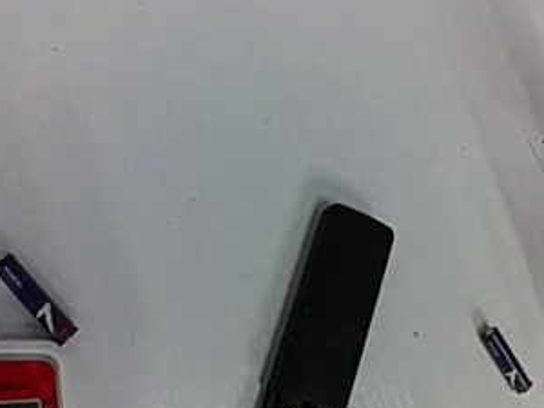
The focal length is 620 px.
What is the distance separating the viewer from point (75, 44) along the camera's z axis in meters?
0.279

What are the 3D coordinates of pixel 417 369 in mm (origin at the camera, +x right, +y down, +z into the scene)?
(75, 85, 305)

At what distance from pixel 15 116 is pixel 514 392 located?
0.983 ft

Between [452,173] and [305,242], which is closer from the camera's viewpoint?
[305,242]

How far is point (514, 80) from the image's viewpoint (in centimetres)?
38.1

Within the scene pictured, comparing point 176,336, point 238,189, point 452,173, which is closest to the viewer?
point 176,336

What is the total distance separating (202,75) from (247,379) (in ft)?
0.482

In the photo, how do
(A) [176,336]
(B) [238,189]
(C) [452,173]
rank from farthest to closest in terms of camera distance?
1. (C) [452,173]
2. (B) [238,189]
3. (A) [176,336]

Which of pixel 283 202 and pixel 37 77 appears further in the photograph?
pixel 283 202

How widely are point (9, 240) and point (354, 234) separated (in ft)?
0.521

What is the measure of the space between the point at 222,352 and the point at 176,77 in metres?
0.132

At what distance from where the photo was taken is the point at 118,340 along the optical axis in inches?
10.06

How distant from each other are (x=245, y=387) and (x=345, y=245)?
8.1 cm

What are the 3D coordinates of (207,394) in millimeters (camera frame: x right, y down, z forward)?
(-29, 84, 263)

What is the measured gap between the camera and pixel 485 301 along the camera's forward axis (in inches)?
12.99

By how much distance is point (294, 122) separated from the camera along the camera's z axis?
31.2 centimetres

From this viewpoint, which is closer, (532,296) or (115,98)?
(115,98)

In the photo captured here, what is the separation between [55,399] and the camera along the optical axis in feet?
0.740

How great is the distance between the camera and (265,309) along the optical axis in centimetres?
28.3

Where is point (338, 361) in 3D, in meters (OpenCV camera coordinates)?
(0.030, 0.072, 0.276)

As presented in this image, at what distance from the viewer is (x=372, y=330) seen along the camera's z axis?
30.1 centimetres

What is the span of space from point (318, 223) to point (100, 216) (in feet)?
0.345

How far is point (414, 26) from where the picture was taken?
359 millimetres
